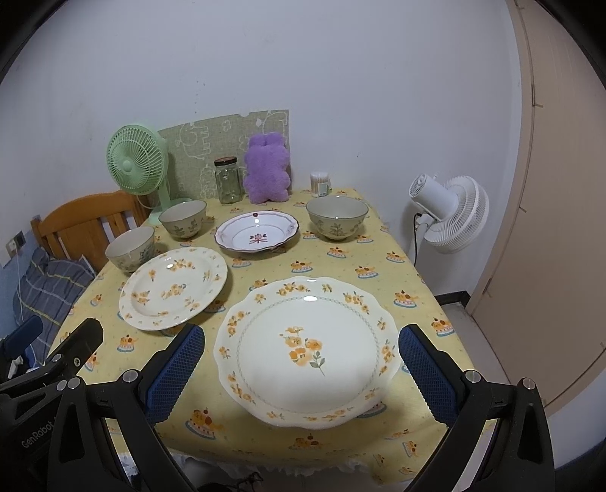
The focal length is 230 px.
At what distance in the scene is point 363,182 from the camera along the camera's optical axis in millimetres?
782

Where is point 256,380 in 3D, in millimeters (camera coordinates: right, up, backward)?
(-50, -137, -235)

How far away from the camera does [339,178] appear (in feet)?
2.523

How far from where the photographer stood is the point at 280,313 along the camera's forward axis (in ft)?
1.038

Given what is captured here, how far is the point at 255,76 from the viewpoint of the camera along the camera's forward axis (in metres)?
0.550

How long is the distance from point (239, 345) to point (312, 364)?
9.1cm

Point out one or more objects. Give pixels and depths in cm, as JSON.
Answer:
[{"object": "red character", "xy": [258, 239], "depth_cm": 49.8}, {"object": "scalloped flowered plate", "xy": [306, 348], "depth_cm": 27.4}, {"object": "round flowered plate", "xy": [173, 286], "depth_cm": 37.3}, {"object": "white fan", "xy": [450, 212], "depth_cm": 63.5}]

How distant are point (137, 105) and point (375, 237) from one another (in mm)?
889

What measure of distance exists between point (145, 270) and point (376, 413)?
17.36 inches

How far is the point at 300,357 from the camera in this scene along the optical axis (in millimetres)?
264

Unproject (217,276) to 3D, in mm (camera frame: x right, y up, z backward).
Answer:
(-132, -27, -353)

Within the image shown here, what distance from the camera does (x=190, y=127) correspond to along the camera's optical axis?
621 mm

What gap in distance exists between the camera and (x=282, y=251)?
0.466m

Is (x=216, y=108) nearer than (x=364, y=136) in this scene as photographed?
Yes

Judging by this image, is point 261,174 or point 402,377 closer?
point 402,377

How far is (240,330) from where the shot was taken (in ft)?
0.921

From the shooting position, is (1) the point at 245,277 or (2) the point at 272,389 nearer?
(2) the point at 272,389

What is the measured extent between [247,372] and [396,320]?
0.702 ft
